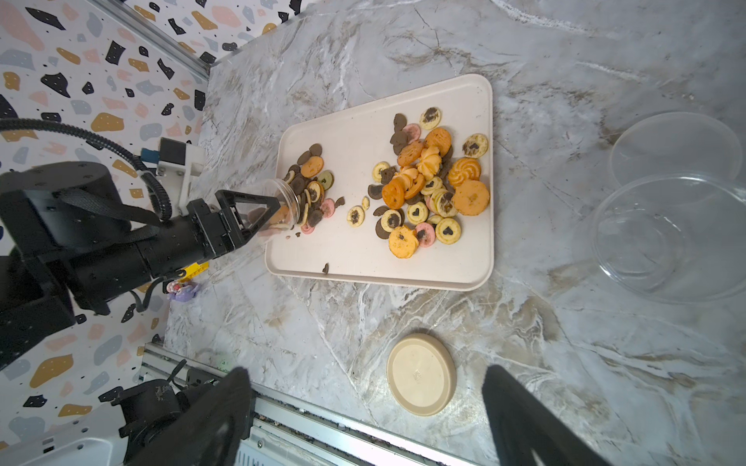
Prompt: whats the distance to the round beige lid at 420,369 from the gripper fingers
A. 0.112 m
B. 0.243 m
C. 0.358 m
D. 0.165 m
Response: B

